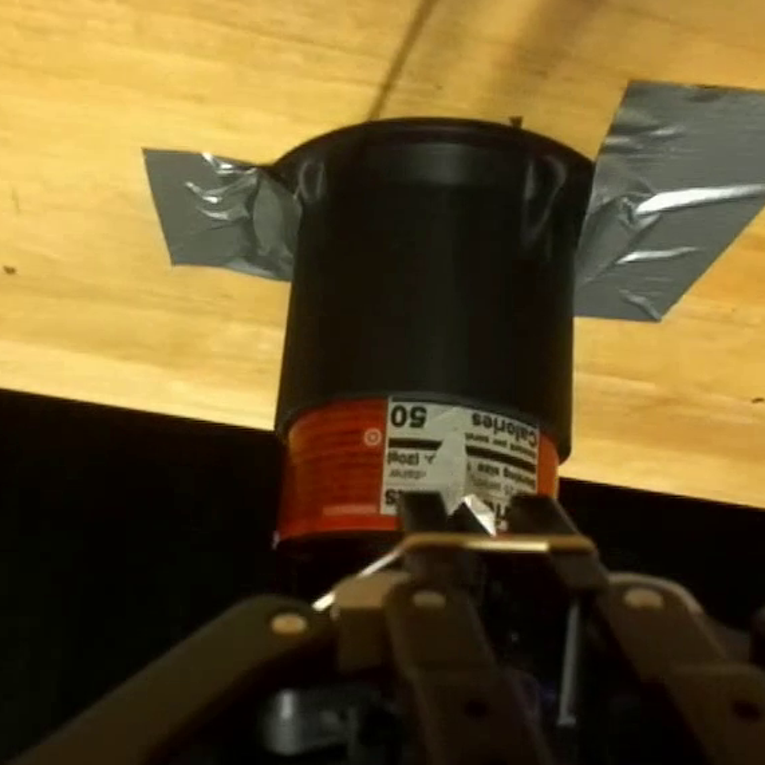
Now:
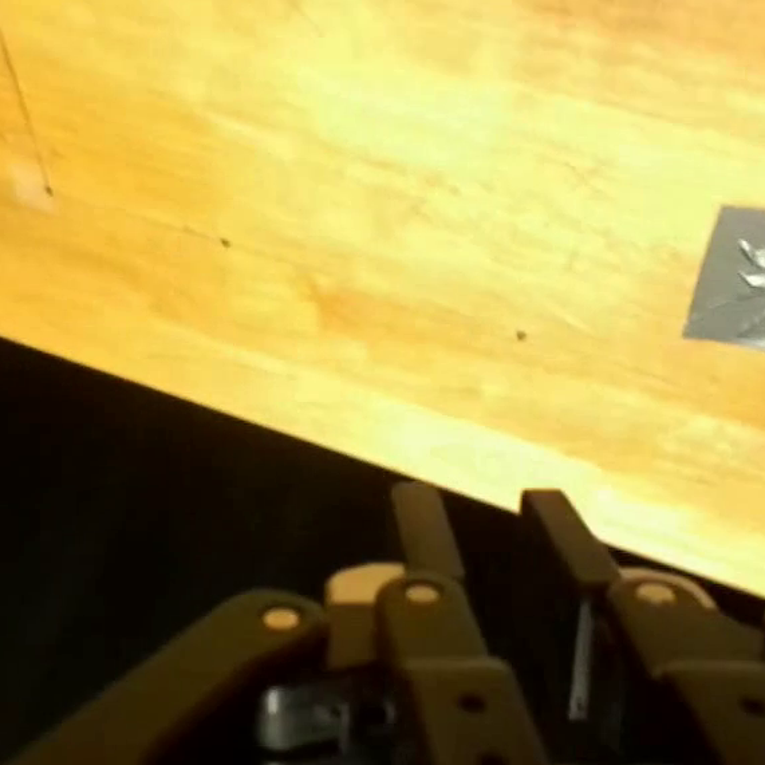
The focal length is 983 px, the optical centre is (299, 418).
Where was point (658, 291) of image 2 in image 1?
[126, 226]
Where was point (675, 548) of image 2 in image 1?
[264, 422]
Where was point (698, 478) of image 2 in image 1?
[256, 371]
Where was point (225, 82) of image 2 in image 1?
out of view
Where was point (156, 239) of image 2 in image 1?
out of view
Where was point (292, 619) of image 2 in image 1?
on the gripper
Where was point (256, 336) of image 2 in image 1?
out of view
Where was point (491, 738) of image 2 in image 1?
on the gripper
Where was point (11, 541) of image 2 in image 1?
out of view
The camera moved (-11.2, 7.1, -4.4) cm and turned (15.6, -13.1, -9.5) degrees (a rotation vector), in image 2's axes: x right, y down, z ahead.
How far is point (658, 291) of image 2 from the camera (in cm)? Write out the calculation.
In image 1: (126, 226)
Lens distortion: small
Corrected for the turn = (126, 226) rotated by (-15.6, 13.1, 9.5) degrees = (365, 490)
Disparity in x = 365 − 658 = -293 px
Pixels from centre = 365 − 299 = 66 px
Depth = (focal length × move right − pixels from centre × move ahead) / disparity = (983 × (-11.2) − 66 × (-4.4)) / (-293) = (-11009.6 − (-290.4)) / (-293) = -10719.2 / (-293) = 36.6 cm
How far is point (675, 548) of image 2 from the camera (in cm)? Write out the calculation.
In image 1: (264, 422)
Lens distortion: small
Corrected for the turn = (264, 422) rotated by (-15.6, 13.1, 9.5) degrees = (471, 713)
Disparity in x = 471 − 675 = -204 px
Pixels from centre = 471 − 299 = 172 px
Depth = (focal length × move right − pixels from centre × move ahead) / disparity = (983 × (-11.2) − 172 × (-4.4)) / (-204) = (-11009.6 − (-756.8)) / (-204) = -10252.8 / (-204) = 50.3 cm
